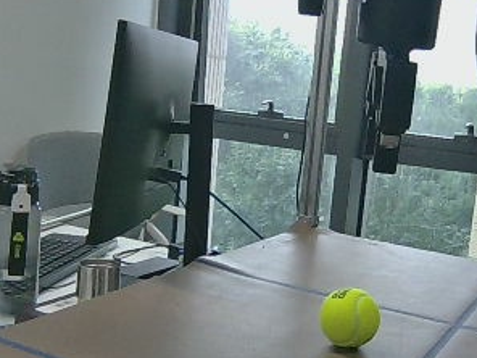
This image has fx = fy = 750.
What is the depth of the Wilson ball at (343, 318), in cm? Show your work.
Actual size ≈ 6.5 cm
Edge pixels: (319, 318), (379, 318)
Size in the image = 379 - 319 = 60 px
Distance from the camera = focal length * actual size / size in the image = 750 * 6.5 / 60 = 81.2 cm
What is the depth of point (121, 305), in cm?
90.5
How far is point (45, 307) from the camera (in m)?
0.97
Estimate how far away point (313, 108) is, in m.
1.41
